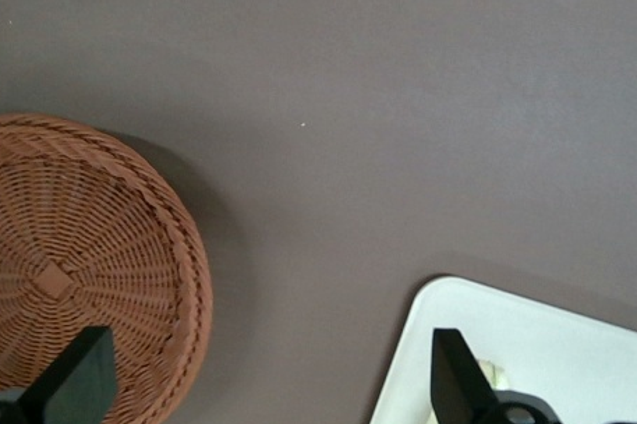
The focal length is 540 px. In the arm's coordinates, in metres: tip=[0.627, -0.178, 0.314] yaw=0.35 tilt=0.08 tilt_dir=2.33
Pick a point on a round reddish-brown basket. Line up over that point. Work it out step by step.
Round reddish-brown basket: at (24, 230)
Where the gripper would land: (313, 188)
Error right in the picture: about -0.253 m
Error up in the picture: about -0.033 m
Picture right, in the arm's axes = (cos(yaw), sin(yaw)) = (cos(0.35), sin(0.35)) = (0.939, 0.343)
Picture up, in the arm's axes = (-sin(yaw), cos(yaw)) = (-0.343, 0.939)
Move = error right * picture right + error up * picture up = -0.253 * (0.939, 0.343) + (-0.033) * (-0.343, 0.939) = (-0.226, -0.118) m
New position = tip + move = (0.627, -0.178) + (-0.226, -0.118) = (0.401, -0.296) m
Distance to move = sqrt((-0.226)^2 + (-0.118)^2) = 0.255 m
Lined up already (within 0.02 m)? 0.255 >= 0.02, so no
